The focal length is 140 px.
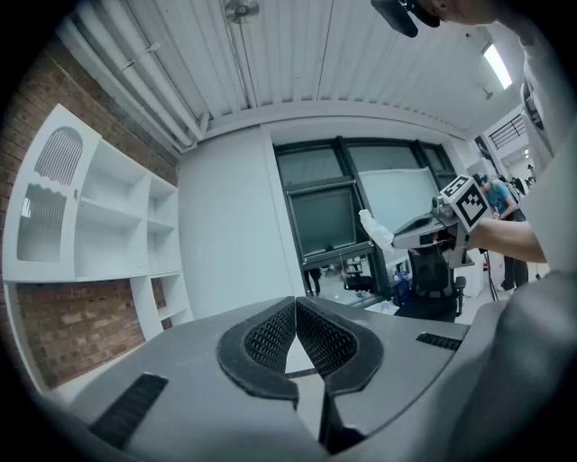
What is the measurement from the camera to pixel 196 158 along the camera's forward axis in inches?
49.91

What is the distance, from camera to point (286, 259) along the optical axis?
1.139 m

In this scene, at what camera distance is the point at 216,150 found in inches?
50.47

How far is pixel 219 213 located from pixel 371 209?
1.727 meters

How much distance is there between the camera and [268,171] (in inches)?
49.13

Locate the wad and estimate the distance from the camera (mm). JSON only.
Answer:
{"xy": [375, 228], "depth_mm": 249}

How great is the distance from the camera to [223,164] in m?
1.256

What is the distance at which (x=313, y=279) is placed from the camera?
1.470m

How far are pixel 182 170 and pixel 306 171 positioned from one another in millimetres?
1525

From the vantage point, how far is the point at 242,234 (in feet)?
3.818

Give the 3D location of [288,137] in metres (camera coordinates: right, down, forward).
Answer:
(-0.049, -1.151, 1.494)

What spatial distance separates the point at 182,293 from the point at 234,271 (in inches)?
18.04

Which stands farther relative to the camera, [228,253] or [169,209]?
[228,253]

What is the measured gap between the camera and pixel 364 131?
60.42 inches

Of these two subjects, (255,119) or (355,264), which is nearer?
(255,119)

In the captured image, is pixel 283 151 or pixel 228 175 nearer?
pixel 228 175

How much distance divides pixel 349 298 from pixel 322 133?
218.3 cm

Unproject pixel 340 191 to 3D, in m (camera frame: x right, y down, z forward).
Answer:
(0.591, -0.476, 1.581)
